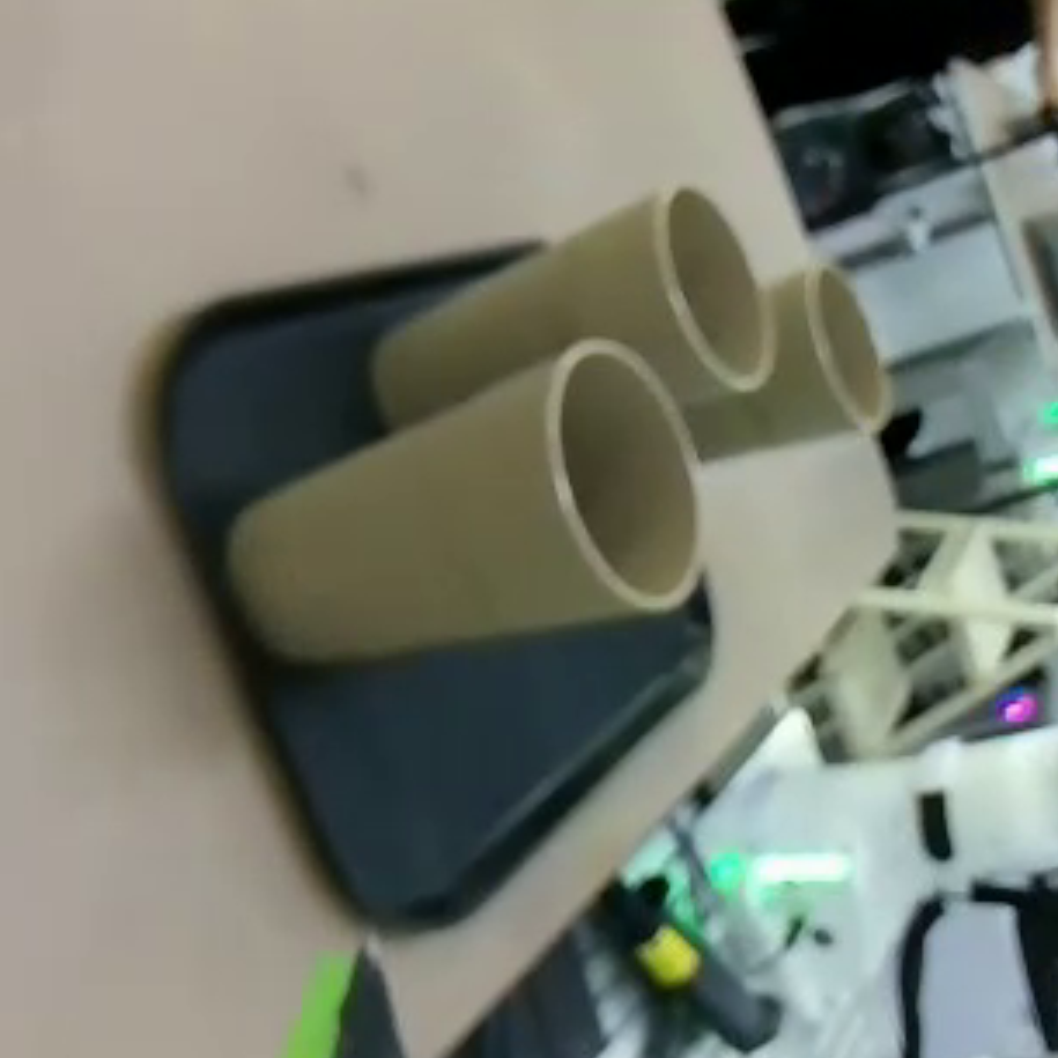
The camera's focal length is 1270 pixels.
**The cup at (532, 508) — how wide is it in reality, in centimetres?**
7.3 cm

